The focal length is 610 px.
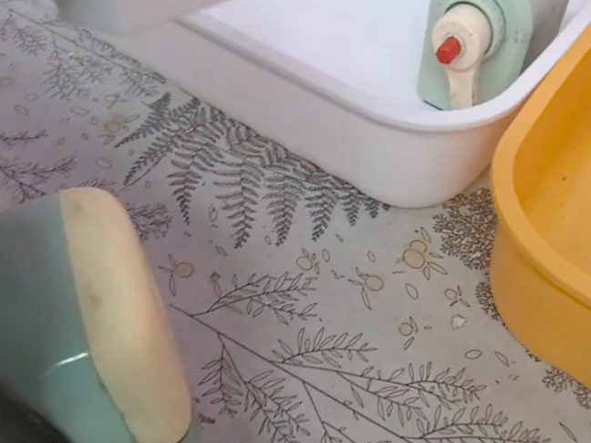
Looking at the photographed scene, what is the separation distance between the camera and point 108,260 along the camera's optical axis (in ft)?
0.472

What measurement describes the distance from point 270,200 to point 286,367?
0.091 metres

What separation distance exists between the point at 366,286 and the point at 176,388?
0.142 meters

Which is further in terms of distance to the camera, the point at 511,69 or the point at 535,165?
the point at 511,69

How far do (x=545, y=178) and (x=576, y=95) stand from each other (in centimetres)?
4.0

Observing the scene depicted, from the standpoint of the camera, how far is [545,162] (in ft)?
0.941

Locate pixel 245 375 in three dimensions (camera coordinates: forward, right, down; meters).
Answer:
(0.254, -0.020, 0.059)

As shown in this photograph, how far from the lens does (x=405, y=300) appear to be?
0.276 meters

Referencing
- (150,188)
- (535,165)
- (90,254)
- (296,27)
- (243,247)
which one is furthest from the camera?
(296,27)

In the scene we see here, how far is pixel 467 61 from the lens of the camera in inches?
11.44

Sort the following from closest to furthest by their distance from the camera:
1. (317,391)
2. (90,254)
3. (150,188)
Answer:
(90,254) < (317,391) < (150,188)

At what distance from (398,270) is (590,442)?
0.105 m

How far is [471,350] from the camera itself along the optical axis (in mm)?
258

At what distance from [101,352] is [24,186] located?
0.219 metres

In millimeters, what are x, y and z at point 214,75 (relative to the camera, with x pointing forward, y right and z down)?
(318, -40, -69)

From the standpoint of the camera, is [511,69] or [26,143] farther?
[26,143]

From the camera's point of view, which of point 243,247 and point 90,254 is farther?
point 243,247

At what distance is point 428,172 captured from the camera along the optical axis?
0.271m

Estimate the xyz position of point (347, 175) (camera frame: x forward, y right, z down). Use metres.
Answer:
(0.302, 0.027, -0.021)

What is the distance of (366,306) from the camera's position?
0.898 ft

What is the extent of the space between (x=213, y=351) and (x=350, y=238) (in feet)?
0.278

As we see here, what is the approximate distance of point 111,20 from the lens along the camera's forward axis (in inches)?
3.76

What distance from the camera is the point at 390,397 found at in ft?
0.806
